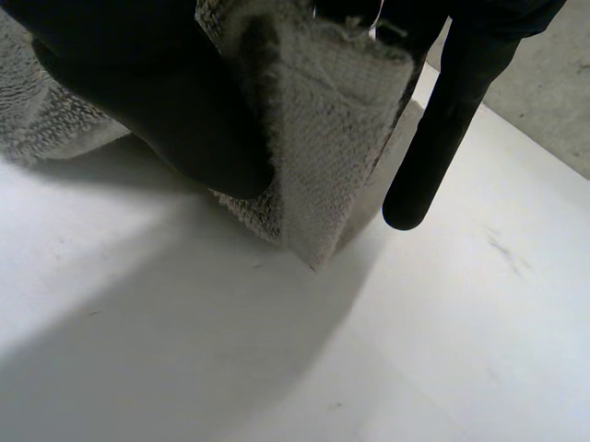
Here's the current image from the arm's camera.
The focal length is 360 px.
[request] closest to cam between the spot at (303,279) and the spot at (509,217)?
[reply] The spot at (303,279)
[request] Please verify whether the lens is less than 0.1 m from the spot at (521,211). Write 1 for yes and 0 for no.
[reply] 0
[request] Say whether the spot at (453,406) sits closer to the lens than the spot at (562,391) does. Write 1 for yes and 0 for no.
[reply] 1
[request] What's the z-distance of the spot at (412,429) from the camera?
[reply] 0.140 m
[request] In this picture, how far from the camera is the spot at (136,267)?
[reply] 0.135 m
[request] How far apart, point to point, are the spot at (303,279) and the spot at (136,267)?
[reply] 0.071 m
